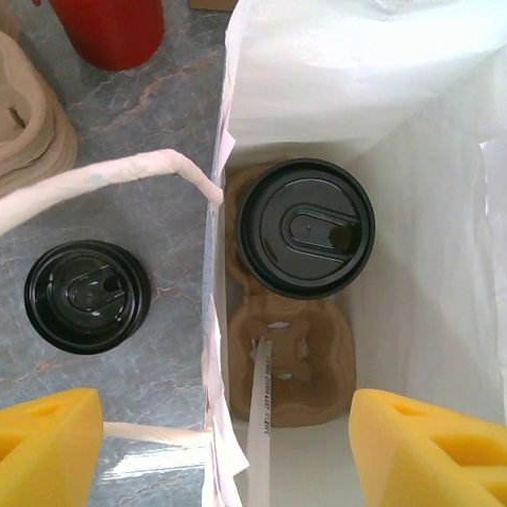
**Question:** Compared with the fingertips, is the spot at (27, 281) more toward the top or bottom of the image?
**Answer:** top

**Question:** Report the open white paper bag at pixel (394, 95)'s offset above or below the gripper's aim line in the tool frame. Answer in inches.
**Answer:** up: 2.1 in

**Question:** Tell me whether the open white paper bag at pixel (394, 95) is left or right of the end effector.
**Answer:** right

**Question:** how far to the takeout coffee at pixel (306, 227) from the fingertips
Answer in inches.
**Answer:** 7.0 in

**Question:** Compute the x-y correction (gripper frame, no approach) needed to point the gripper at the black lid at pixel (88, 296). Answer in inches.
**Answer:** left: 4.3 in and down: 4.0 in

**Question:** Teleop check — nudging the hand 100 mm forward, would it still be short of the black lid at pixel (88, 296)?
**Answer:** yep

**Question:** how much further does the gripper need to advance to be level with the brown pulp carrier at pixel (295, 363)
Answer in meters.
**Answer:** 0.230 m

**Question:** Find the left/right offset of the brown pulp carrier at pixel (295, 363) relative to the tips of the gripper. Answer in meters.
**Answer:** right: 0.064 m

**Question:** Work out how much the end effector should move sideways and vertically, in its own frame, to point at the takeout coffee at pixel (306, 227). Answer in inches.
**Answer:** right: 1.9 in and down: 0.9 in

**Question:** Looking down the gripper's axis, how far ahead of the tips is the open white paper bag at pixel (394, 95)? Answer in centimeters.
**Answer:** 16.0 cm

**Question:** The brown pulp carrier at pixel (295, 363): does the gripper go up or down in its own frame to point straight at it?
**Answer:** down

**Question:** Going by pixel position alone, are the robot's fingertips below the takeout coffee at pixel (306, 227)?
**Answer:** yep

